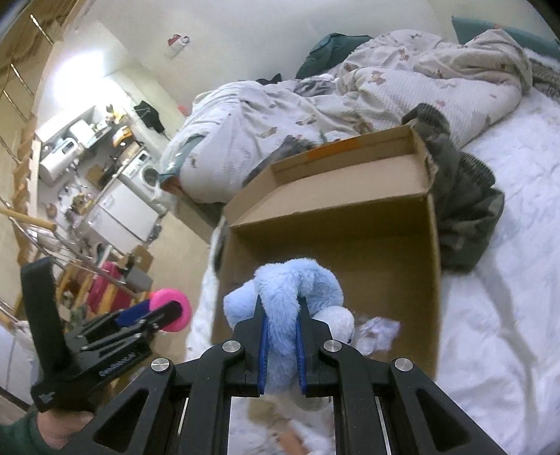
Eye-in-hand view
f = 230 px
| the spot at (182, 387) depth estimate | 5.9 cm |
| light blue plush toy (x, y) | (294, 284) |
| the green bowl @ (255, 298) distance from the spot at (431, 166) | no green bowl in this image |
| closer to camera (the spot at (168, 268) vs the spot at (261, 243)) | the spot at (261, 243) |
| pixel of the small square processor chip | small square processor chip not found |
